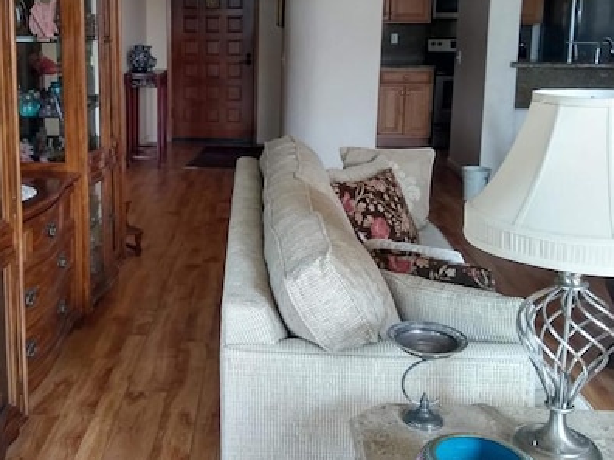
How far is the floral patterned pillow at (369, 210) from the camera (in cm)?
309.4
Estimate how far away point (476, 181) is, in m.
5.719
